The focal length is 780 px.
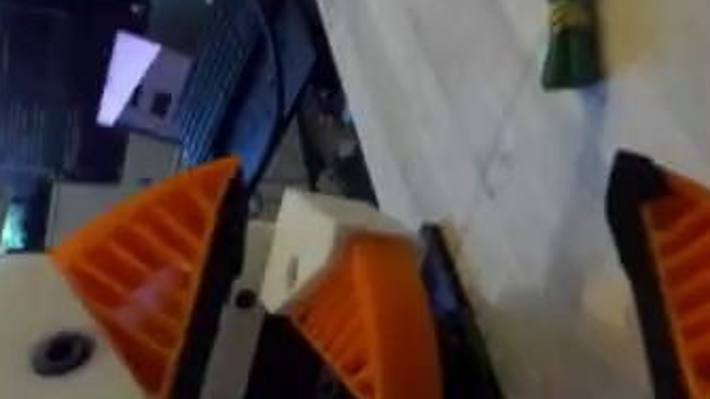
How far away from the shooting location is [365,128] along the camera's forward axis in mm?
712

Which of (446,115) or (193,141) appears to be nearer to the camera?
(446,115)

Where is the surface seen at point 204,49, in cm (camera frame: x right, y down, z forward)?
(-23.4, -23.5, 121.6)

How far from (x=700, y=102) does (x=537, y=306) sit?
6.17 inches

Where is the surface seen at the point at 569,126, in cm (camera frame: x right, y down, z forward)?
(12.0, -4.1, 42.5)

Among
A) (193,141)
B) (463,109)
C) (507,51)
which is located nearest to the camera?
(507,51)

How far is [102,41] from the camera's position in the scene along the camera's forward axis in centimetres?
191.4

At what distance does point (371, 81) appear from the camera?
2.336 ft

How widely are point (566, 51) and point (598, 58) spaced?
20 millimetres

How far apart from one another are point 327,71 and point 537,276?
55.7 centimetres

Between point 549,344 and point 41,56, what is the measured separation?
1.765 metres

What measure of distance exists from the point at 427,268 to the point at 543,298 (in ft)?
0.428

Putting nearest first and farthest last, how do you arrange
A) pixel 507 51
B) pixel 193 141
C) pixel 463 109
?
pixel 507 51, pixel 463 109, pixel 193 141

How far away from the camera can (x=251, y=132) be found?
1.135m

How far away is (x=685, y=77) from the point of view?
0.343 m

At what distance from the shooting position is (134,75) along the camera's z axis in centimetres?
187.4

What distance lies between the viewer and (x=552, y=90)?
1.322 ft

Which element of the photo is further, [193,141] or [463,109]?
[193,141]

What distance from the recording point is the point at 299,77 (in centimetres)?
95.8

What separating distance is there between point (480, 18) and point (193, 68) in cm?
81.3

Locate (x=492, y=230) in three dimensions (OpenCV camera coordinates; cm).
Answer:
(8.8, 1.9, 49.2)

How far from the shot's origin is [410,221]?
23.80 inches
